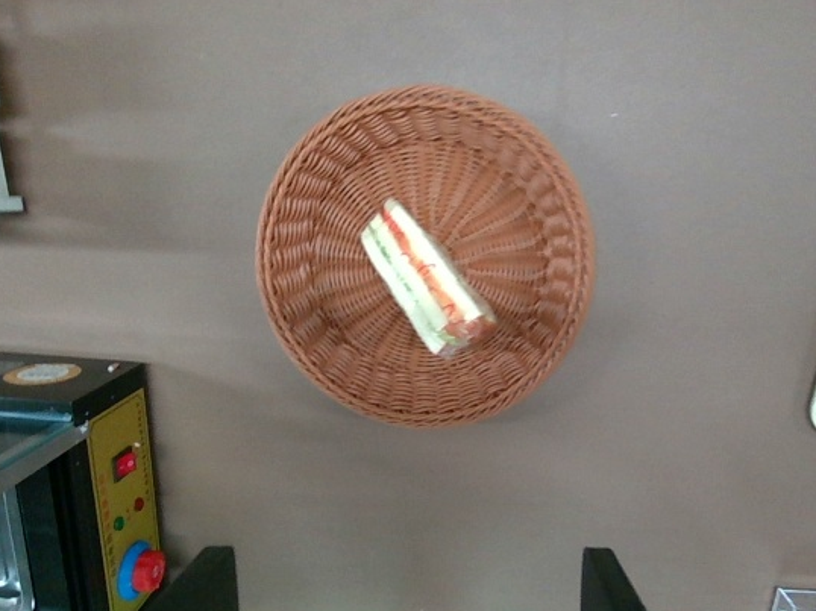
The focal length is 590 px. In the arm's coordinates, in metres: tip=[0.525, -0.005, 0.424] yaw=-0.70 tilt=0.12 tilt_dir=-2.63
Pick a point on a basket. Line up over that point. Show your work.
Basket: at (472, 170)
Spot straight below the gripper: (455, 331)
Gap right in the picture: about 0.013 m
Gap up in the picture: about 0.122 m
Picture right, in the arm's axes = (cos(yaw), sin(yaw)) = (cos(-0.70), sin(-0.70)) = (0.765, -0.644)
Picture up, in the arm's axes = (-sin(yaw), cos(yaw)) = (0.644, 0.765)
Move = gap right * picture right + gap up * picture up = 0.013 * (0.765, -0.644) + 0.122 * (0.644, 0.765) = (0.089, 0.085) m
Goal = tip + move = (0.525, -0.005) + (0.089, 0.085) = (0.614, 0.080) m
Distance to move = sqrt(0.089^2 + 0.085^2) = 0.123 m
Lined up to begin with (within 0.02 m)? 0.123 >= 0.02, so no
